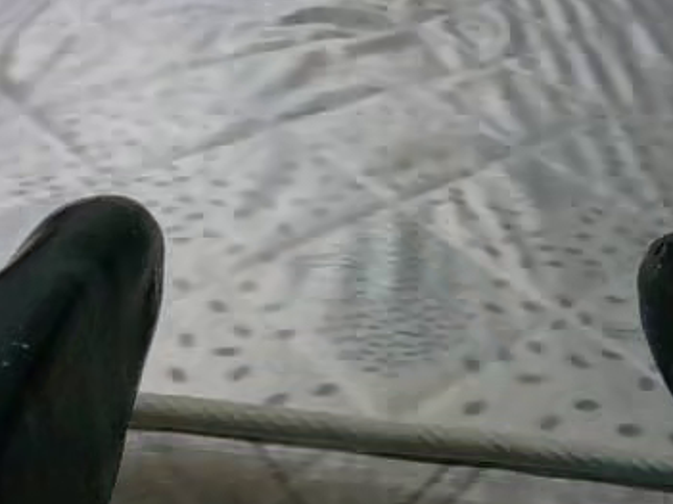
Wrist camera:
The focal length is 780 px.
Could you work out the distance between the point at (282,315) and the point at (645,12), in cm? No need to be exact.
Somewhere around 50 cm.
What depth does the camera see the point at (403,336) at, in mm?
I'd say 307 mm.
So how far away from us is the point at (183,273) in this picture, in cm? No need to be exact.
It's 33 cm away.
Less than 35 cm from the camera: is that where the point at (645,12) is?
No.
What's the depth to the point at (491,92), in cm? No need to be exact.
50 cm, roughly.
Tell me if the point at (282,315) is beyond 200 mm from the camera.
Yes.
